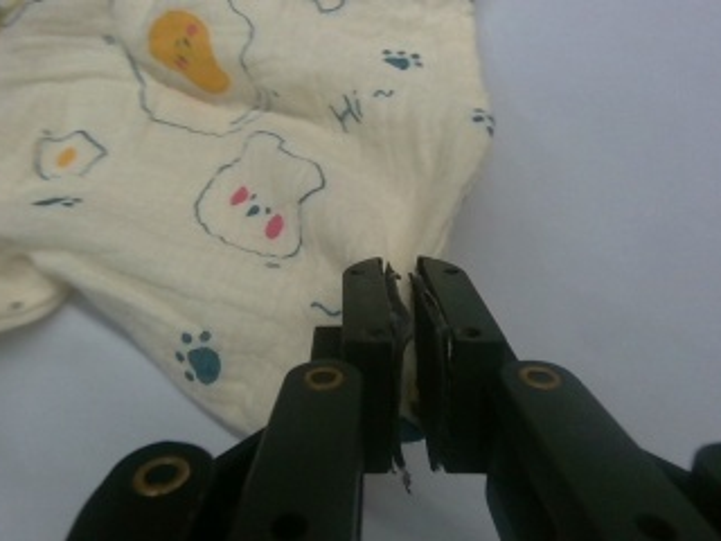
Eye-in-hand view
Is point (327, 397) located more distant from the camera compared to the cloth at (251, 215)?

no

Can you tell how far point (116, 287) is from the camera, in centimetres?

16.9 centimetres

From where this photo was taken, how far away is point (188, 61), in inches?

8.0 inches

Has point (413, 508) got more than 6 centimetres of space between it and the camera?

yes

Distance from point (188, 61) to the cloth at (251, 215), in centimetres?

8.0 centimetres

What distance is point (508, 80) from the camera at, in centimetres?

19.0 centimetres

